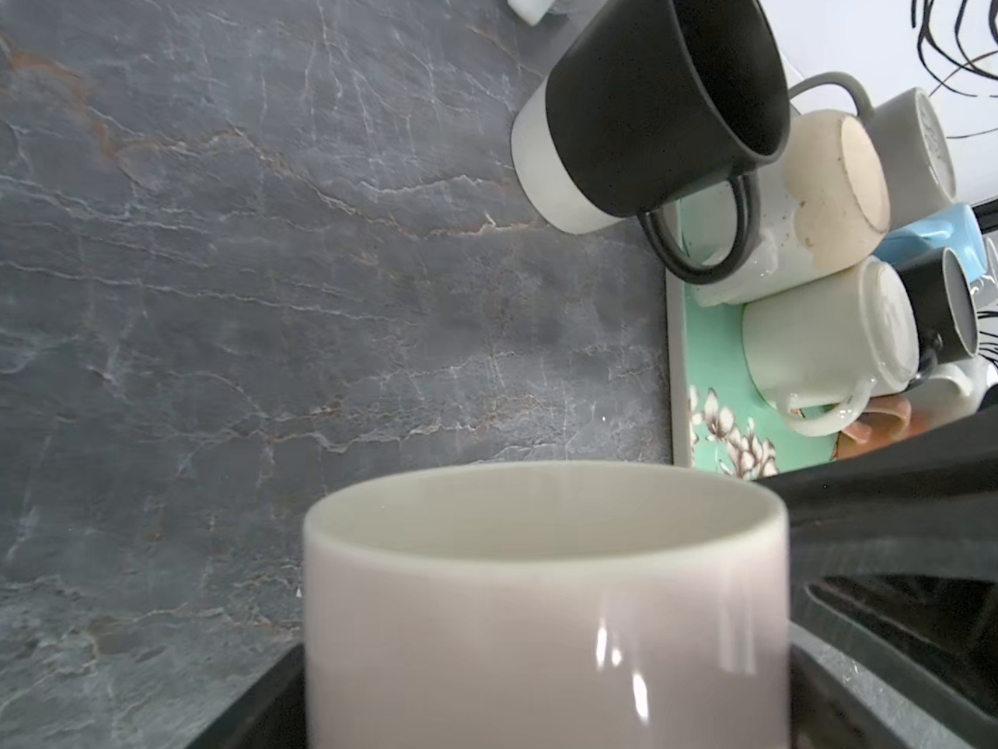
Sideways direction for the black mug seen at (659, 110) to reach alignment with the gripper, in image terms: left.
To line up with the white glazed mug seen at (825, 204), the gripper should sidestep right.
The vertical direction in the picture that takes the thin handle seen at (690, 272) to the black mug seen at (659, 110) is up.
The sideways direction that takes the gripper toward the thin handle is right.
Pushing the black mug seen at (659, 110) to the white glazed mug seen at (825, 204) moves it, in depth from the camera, farther
